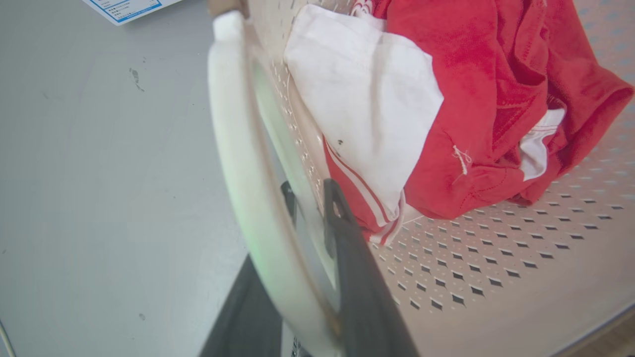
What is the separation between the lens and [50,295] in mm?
390

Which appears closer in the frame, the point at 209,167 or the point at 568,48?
the point at 568,48

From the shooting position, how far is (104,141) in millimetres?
394

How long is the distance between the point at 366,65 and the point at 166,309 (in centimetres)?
49.2

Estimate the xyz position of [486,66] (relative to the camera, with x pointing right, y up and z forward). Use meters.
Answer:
(0.140, 0.087, 0.196)

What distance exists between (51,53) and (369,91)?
0.54m

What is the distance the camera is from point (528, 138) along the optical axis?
0.22 metres

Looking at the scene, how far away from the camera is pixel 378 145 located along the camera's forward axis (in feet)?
0.68

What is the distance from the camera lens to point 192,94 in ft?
1.33

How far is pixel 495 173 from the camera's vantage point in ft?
0.67

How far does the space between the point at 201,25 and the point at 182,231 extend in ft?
1.14

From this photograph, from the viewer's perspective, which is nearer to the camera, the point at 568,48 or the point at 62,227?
the point at 568,48

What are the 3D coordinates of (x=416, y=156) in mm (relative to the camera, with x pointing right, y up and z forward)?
(82, 12, 201)

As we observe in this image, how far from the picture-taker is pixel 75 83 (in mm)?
387

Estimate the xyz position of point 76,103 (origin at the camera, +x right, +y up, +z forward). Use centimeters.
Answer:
(-40.6, 11.4, 38.9)

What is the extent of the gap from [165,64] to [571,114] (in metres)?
0.54

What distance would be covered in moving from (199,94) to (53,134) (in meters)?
0.26

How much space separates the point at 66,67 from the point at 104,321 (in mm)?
439

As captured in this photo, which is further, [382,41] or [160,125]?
[160,125]

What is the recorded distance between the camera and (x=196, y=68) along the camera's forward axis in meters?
0.41

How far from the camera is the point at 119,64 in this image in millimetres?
392
